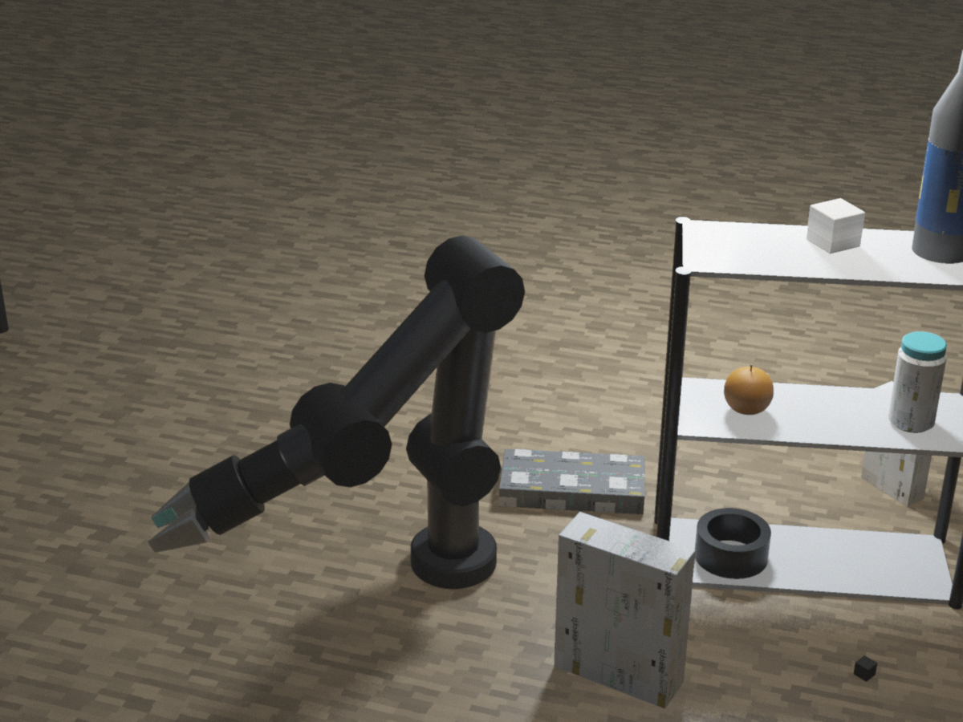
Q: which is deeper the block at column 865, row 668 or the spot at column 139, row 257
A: The spot at column 139, row 257
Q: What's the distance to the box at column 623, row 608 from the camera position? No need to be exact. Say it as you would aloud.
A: One hundred ninety-one centimetres
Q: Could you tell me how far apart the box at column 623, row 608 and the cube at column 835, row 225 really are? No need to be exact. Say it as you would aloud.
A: Fifty-five centimetres
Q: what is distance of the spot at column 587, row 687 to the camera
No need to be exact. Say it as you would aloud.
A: One hundred ninety-eight centimetres
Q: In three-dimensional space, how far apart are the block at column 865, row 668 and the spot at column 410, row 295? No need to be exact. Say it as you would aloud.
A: One hundred twenty-five centimetres
